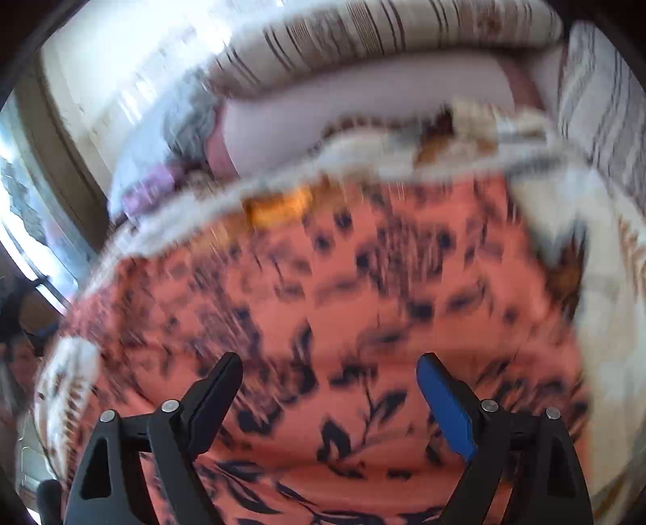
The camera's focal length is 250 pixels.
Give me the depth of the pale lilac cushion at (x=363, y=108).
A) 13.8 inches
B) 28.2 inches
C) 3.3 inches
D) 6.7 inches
A
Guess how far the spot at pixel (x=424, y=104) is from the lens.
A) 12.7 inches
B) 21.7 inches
A
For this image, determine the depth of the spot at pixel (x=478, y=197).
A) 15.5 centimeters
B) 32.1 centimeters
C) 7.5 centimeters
A
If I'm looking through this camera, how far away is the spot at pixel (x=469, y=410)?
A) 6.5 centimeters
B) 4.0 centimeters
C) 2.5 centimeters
A
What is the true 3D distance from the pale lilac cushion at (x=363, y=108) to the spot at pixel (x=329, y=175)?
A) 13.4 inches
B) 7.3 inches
B
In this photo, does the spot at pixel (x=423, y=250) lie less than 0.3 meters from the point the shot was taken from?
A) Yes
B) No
A
